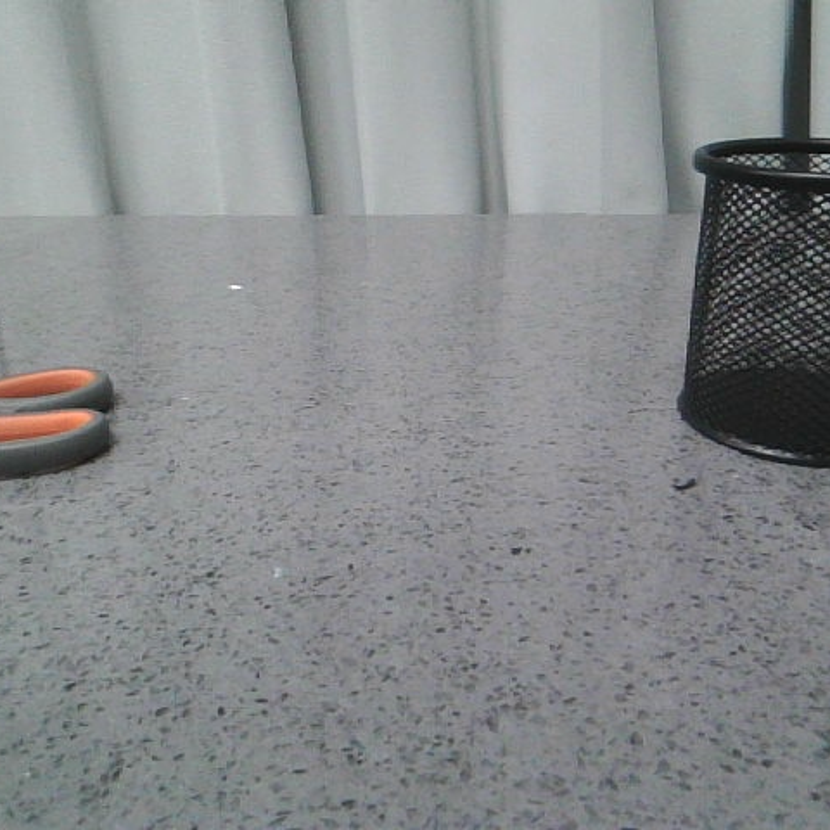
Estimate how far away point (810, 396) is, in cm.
27.9
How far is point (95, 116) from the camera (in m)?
0.662
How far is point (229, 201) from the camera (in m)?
0.671
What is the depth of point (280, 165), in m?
0.657
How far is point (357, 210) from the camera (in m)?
0.711
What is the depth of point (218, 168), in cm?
69.9
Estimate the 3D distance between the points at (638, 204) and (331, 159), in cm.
25.5
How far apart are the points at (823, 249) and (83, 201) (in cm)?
59.3
